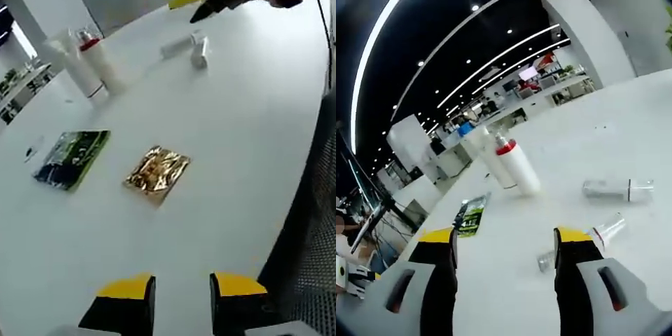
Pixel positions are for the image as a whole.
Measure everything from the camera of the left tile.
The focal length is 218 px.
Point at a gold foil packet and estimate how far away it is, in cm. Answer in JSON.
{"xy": [157, 173], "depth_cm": 24.3}
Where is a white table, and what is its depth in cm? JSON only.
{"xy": [251, 143], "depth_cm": 22.3}
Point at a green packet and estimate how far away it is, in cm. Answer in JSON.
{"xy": [73, 158], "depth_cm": 32.6}
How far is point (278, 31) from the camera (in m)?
0.387
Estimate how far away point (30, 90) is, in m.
3.563
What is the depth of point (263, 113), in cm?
24.3
